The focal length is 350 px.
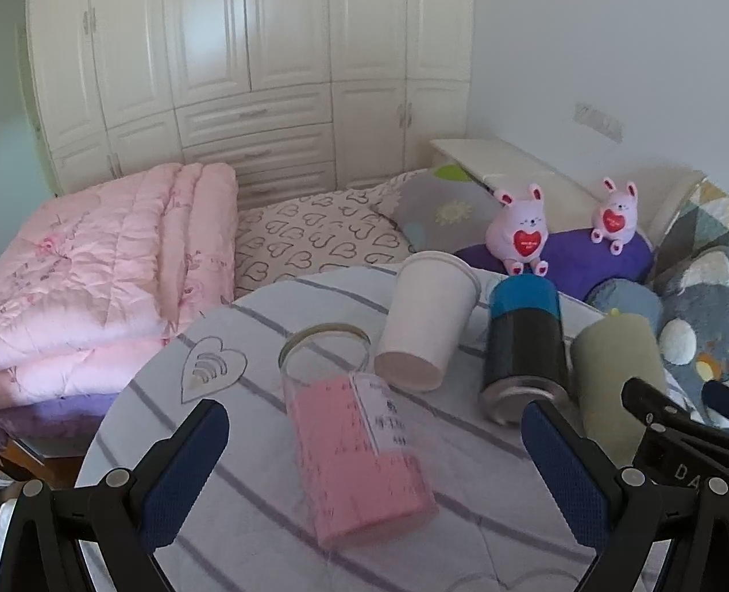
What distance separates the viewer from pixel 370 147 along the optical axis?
1.804 meters

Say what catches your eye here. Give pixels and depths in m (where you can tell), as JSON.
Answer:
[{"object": "pink printed sleeve", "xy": [360, 439], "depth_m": 0.168}, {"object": "round striped cushion", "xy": [265, 583], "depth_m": 0.151}, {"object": "white paper cup", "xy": [425, 321], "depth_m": 0.246}, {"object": "blue band", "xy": [525, 295]}]

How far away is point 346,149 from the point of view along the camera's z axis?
5.811ft

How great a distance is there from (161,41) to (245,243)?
45.15 inches

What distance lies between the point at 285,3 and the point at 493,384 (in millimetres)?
1792

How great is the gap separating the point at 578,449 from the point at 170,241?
950 millimetres

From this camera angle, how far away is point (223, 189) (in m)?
1.119

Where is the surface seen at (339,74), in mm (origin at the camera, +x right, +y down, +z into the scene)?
(-128, -1100, 1508)

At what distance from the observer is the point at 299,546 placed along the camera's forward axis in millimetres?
172

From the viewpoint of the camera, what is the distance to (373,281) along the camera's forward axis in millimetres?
359

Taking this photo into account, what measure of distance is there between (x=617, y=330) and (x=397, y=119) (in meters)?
1.813

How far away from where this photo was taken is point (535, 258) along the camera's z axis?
1.934ft

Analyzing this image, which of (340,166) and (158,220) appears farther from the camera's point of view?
(340,166)

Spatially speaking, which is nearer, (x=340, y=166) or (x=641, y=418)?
(x=641, y=418)

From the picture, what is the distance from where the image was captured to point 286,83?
4.821ft

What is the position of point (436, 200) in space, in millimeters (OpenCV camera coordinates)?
(237, -316, 1129)

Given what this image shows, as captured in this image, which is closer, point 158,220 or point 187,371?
point 187,371

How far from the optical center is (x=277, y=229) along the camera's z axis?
4.163 feet
